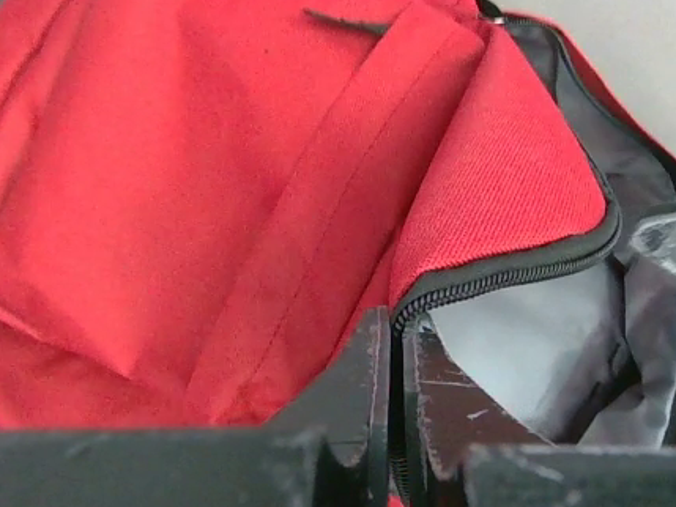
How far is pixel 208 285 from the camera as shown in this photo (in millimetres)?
335

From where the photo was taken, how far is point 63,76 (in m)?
0.350

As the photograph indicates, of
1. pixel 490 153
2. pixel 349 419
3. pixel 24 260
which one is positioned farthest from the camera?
pixel 24 260

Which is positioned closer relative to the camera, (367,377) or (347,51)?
(367,377)

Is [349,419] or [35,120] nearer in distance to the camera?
[349,419]

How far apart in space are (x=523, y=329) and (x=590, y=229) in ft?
0.828

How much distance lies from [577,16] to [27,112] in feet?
1.327

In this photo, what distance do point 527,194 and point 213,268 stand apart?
217mm

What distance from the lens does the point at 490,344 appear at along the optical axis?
1.253ft

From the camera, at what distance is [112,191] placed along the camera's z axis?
1.115 ft

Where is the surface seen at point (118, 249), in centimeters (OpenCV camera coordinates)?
(-11.5, -0.2, 33.5)

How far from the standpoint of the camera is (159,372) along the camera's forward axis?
13.02 inches

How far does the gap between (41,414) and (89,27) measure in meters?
0.211

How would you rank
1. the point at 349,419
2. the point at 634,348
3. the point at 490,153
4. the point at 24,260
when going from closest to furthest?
the point at 349,419 < the point at 490,153 < the point at 24,260 < the point at 634,348

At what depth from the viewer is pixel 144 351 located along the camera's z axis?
330 millimetres

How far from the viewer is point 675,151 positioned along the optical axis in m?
0.478

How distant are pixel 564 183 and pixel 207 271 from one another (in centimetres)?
22.2

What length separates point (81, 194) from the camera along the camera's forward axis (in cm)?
33.8

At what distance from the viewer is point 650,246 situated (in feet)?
0.735

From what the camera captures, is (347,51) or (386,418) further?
(347,51)

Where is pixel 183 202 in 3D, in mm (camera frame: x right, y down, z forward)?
(-83, -28, 342)

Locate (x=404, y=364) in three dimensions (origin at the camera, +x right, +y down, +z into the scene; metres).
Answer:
(0.012, 0.019, 0.108)

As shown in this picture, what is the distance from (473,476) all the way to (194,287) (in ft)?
1.025
